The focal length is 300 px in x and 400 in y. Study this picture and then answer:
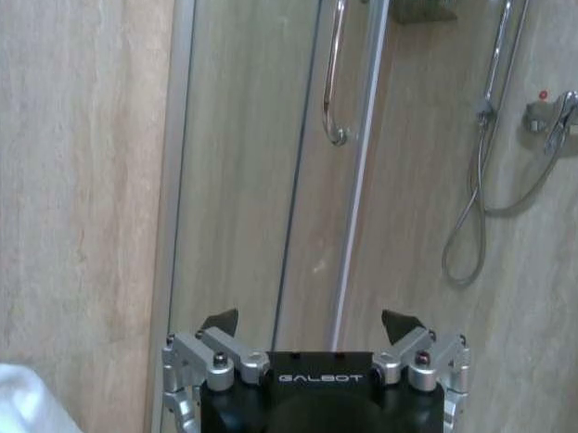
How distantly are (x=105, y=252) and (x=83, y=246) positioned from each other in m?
0.041

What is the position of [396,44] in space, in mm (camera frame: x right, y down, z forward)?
(394, -473, 1101)

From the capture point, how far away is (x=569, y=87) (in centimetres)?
75.7

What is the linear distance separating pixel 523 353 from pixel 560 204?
307 millimetres

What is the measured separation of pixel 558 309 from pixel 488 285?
15.6 centimetres

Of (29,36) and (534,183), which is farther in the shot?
(534,183)

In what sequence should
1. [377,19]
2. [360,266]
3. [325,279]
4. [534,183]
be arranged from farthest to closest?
[360,266], [534,183], [325,279], [377,19]

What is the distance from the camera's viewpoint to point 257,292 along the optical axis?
478 millimetres

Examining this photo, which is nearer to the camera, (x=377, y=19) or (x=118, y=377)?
(x=377, y=19)

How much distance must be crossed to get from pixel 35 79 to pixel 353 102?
1.733ft

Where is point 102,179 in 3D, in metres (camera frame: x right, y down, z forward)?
(-0.371, -0.055, 0.603)

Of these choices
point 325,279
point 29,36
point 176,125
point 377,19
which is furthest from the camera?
point 176,125

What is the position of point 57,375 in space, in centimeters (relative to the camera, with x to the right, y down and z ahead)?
(-47.3, 24.2, 61.7)

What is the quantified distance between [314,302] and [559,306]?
2.404 feet

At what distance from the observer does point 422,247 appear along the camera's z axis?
1007 millimetres

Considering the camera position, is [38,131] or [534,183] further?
[534,183]

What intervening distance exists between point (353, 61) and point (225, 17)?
0.330m

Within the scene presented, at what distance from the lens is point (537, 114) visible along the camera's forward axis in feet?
2.601

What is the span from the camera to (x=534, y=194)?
2.584 feet

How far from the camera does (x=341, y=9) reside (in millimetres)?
352

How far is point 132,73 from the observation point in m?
0.602

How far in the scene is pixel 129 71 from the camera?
0.598 metres

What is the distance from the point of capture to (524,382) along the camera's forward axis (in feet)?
2.568
